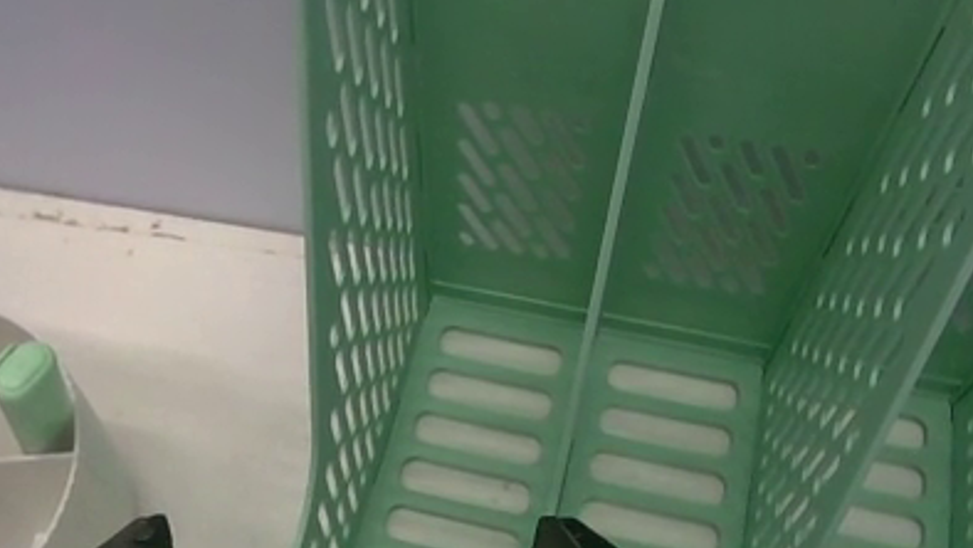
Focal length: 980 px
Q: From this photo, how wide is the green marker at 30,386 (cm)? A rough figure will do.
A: 2 centimetres.
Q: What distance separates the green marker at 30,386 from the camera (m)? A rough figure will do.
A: 0.31 metres.
